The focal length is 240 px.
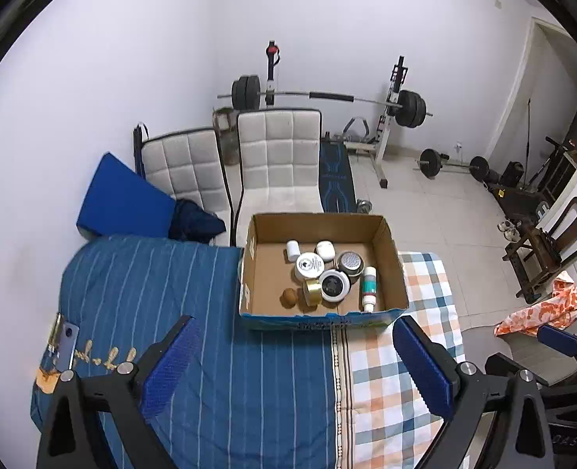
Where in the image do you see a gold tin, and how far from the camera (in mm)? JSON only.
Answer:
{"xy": [312, 291], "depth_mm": 496}

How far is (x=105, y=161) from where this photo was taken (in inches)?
25.96

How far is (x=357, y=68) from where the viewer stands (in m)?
1.607

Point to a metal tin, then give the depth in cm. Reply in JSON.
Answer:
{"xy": [350, 262], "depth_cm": 53.8}

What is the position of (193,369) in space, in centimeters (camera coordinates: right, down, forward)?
(-20.9, 29.0, 43.5)

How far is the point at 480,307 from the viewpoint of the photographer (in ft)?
4.000

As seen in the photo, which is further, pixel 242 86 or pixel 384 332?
pixel 242 86

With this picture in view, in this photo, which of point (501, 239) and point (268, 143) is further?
point (501, 239)

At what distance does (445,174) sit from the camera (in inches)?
83.94

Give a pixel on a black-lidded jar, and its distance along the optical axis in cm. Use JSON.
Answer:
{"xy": [335, 285], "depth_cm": 51.5}

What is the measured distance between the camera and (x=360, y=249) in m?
0.627

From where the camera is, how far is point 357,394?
0.406m

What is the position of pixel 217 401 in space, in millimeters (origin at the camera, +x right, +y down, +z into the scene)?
(-151, 344, 395)

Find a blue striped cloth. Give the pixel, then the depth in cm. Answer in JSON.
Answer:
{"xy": [156, 294], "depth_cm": 53.6}

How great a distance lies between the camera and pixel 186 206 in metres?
1.034

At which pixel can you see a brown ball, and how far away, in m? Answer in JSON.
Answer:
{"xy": [288, 296], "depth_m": 0.520}

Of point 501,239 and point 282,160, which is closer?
point 282,160

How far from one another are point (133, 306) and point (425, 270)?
79.4 cm

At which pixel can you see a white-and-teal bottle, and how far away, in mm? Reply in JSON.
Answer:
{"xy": [369, 289], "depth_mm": 524}

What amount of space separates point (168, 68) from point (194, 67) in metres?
0.354

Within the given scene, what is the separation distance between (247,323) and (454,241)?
70.48 inches

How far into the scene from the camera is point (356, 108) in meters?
1.865

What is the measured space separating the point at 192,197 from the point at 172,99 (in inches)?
24.52
